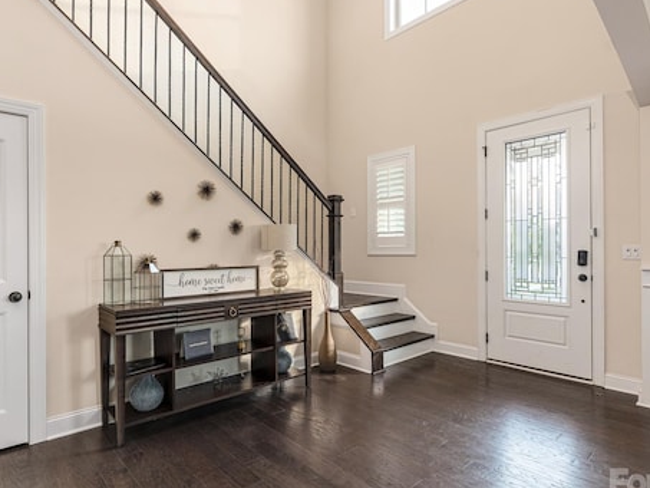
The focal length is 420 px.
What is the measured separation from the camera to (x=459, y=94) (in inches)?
185

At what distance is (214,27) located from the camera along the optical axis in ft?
16.5

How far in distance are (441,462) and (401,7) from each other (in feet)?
17.0

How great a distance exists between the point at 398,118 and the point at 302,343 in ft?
9.91

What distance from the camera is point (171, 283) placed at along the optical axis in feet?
9.83

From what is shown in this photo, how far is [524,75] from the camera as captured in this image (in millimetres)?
4211

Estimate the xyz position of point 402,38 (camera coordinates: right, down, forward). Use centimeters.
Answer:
(94, -254, 528)

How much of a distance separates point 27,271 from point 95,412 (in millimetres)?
1057

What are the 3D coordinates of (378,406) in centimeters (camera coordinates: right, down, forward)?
(40, 124, 325)

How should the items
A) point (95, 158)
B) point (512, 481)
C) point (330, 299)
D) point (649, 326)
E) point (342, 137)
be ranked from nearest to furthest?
point (512, 481), point (95, 158), point (649, 326), point (330, 299), point (342, 137)

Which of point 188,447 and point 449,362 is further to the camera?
point 449,362

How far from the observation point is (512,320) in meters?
4.29

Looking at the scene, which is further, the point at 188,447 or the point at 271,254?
the point at 271,254

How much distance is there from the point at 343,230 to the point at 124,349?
12.7 ft

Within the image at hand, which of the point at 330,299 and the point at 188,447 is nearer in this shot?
the point at 188,447

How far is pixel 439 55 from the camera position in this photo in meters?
4.87

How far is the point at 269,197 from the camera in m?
5.40

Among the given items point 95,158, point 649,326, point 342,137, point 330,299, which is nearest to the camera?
point 95,158

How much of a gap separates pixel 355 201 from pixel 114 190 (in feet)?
11.5

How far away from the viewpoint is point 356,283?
18.9ft

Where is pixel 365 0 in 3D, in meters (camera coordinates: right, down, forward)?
(0.52, -3.27, 5.72)

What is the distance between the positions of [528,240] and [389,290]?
174 cm

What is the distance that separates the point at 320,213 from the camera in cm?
584
